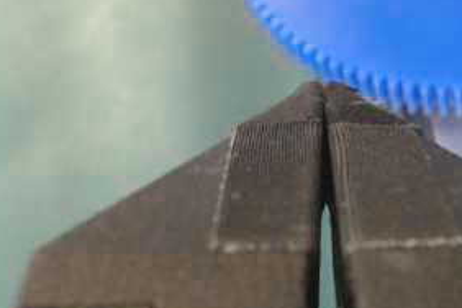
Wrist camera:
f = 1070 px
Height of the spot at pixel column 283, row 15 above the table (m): 0.056
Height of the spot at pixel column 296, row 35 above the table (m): 0.056
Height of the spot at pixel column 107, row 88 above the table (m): 0.000
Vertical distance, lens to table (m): 0.320
